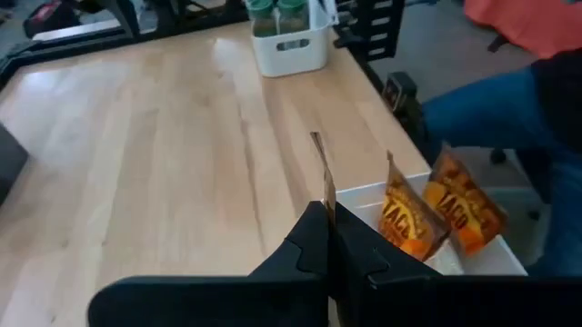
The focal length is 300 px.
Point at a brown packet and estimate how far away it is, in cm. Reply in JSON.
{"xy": [453, 195], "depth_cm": 24.6}
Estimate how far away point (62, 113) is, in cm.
54.1
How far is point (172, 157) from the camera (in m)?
0.44
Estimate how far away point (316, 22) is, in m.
0.53
